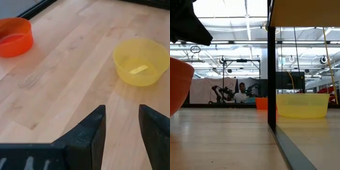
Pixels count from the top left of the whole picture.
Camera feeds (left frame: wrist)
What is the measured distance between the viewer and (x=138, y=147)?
0.23 metres

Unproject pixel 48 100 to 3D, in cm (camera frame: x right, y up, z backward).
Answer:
(-6.9, -3.1, -31.2)

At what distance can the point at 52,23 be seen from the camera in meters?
0.49

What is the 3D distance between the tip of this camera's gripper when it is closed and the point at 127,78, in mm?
207

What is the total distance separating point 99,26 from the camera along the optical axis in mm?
463

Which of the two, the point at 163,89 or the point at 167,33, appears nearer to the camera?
the point at 163,89

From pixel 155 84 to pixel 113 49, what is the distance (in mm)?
146

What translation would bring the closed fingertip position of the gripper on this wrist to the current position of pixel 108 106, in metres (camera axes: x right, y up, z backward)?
(0.018, -0.021, -0.182)

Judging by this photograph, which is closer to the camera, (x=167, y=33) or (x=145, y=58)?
(x=145, y=58)

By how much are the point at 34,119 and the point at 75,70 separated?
0.445 feet

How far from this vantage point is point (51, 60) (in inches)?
15.13

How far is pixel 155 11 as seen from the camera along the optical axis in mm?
496

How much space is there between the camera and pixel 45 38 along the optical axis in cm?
44.5

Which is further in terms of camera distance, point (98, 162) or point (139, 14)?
point (139, 14)

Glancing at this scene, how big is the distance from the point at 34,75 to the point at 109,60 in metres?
0.17

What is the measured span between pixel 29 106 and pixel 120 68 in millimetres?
188

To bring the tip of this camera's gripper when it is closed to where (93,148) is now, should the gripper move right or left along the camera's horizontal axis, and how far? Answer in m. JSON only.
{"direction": "left", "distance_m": 0.024}

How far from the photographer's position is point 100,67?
35.5cm

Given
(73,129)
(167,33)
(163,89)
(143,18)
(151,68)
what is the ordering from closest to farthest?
(73,129)
(163,89)
(151,68)
(167,33)
(143,18)

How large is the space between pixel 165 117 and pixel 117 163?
18.0 centimetres

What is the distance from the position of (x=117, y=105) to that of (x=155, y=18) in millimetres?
355

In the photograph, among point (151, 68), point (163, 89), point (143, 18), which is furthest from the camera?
point (143, 18)

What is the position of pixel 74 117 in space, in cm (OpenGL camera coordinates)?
(-1.7, -5.9, -28.2)

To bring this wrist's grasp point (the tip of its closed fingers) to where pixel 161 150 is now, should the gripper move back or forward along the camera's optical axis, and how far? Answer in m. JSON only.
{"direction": "back", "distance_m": 0.040}

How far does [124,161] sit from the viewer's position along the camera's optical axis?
0.738ft

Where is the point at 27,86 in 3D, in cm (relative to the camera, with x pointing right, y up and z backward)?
(-11.9, -0.4, -34.1)

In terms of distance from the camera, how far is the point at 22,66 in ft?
1.25
